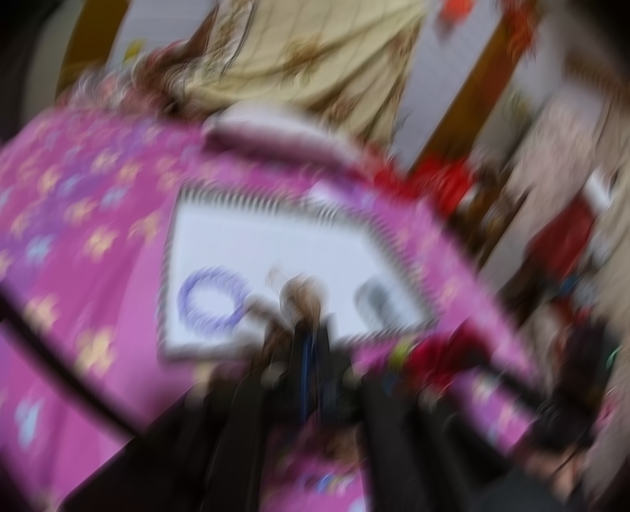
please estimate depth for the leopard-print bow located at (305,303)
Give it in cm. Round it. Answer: The camera is 11 cm from the leopard-print bow located at (305,303).
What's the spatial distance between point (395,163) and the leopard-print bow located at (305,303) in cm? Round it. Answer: Best guess: 116 cm.
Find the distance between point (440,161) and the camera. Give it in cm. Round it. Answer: I'd say 125 cm.
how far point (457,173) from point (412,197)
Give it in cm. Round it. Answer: About 60 cm apart.
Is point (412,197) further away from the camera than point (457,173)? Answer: No
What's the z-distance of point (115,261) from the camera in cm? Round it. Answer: Its depth is about 19 cm.
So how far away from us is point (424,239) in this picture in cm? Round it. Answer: Looks like 62 cm.
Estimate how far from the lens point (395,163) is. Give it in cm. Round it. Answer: 107 cm from the camera.
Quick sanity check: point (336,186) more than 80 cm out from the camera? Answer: No
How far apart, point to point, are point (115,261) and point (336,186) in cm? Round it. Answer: Roughly 48 cm in a straight line.
